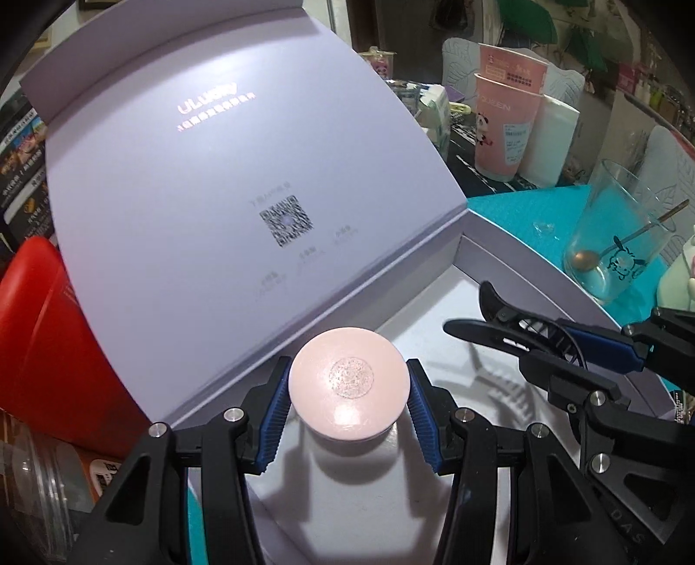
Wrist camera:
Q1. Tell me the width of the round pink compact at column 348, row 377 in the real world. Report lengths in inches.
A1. 2 inches

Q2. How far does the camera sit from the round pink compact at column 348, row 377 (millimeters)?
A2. 102 millimeters

